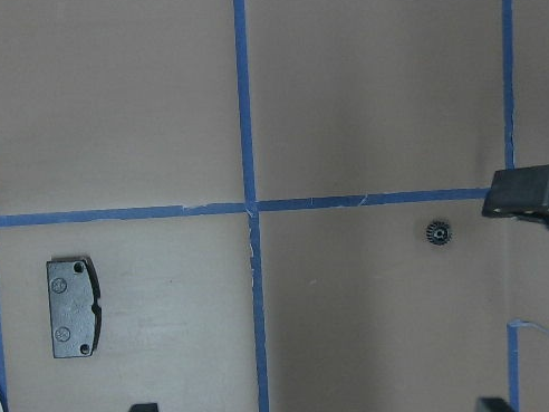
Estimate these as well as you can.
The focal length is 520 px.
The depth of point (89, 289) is 18 in.
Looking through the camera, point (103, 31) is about 18 in away.
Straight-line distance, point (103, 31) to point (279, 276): 11 in.
